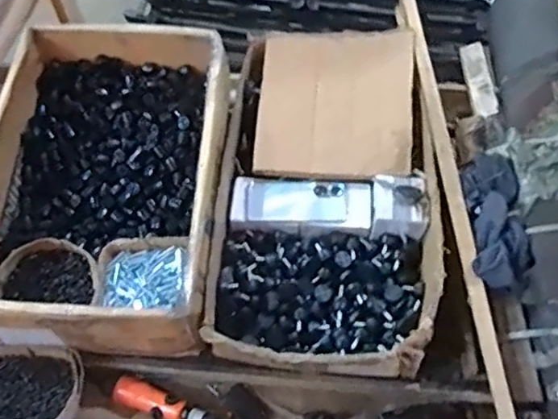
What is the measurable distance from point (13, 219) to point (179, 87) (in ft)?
1.208

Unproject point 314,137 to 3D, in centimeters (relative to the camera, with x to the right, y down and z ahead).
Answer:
(5.9, -12.2, 103.8)

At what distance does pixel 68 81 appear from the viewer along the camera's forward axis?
3.635 feet

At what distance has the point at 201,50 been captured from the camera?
107.8cm

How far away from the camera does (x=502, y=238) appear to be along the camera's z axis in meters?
0.858

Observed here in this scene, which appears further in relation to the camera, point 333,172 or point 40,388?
point 333,172

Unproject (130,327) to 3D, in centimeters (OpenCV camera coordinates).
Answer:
(-20.8, 16.5, 83.8)

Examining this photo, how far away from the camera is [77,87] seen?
1.098 meters

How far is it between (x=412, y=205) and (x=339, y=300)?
0.187 m

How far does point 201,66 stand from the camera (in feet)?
3.597

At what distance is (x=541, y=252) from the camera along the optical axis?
2.745 ft

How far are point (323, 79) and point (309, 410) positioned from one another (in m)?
0.555

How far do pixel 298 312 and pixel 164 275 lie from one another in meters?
0.220

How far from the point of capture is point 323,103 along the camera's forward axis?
1.052 m

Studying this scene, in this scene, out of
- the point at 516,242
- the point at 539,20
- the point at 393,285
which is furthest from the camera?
the point at 539,20

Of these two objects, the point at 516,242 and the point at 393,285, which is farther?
the point at 393,285

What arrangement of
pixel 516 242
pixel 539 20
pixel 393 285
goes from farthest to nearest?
pixel 539 20
pixel 393 285
pixel 516 242

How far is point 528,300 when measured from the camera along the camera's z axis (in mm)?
819

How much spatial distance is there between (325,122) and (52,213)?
48.4cm

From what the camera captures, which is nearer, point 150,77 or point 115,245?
point 115,245

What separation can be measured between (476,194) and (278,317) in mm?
339

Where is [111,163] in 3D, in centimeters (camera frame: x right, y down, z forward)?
(-28.9, -8.0, 104.6)

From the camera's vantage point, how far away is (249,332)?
0.921m
